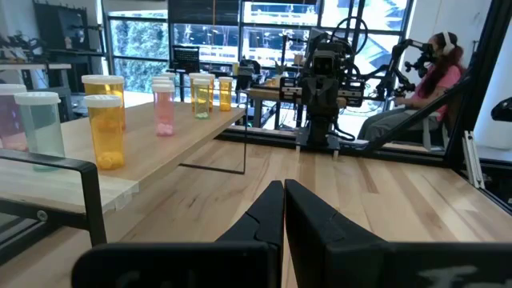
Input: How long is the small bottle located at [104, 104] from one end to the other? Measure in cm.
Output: Around 6.2 cm.
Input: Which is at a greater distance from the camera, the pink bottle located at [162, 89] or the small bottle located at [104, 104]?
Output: The pink bottle.
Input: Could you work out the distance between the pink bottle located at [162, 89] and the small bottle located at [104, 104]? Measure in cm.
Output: Around 10.6 cm.
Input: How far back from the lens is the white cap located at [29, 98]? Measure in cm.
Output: Around 19.7 cm.
